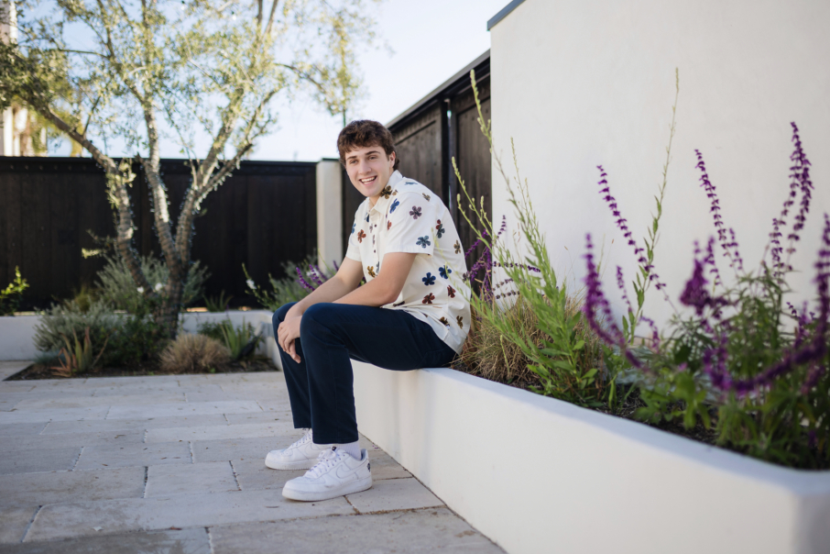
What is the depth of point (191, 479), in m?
2.520
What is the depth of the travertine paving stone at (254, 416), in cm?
367.6
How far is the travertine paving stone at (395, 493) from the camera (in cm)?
233.0
